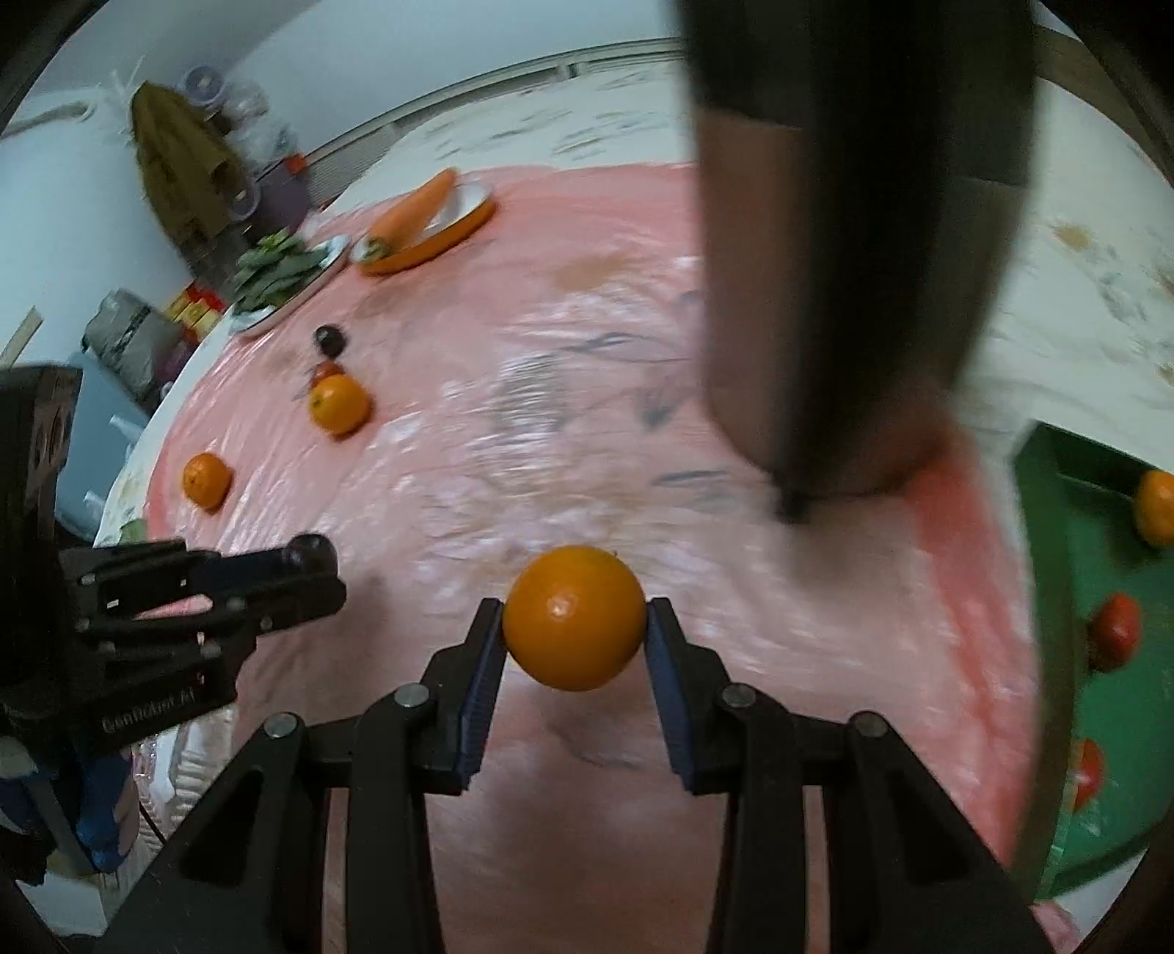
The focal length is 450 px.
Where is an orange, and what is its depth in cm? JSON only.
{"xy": [572, 621], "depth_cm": 9.9}
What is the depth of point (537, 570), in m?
0.110
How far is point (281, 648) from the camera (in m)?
0.189
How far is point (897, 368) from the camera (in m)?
0.115
